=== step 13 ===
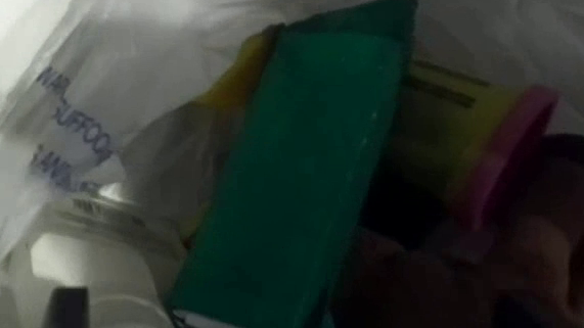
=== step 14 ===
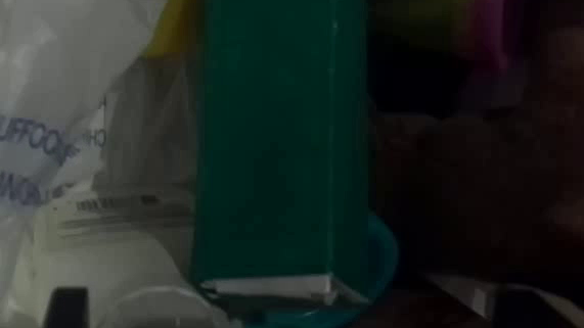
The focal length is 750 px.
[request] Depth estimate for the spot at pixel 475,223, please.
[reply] ~22.2 centimetres
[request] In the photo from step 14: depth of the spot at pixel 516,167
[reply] ~21.6 centimetres
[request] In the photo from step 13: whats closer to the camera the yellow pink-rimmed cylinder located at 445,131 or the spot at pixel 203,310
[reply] the spot at pixel 203,310
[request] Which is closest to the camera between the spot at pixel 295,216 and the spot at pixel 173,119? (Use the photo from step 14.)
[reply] the spot at pixel 295,216
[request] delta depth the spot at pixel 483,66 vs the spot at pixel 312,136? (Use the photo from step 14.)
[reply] ~6.7 centimetres
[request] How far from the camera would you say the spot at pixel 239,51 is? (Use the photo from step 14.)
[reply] ~18.7 centimetres
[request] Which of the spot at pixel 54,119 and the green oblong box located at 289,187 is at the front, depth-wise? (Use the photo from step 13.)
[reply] the spot at pixel 54,119
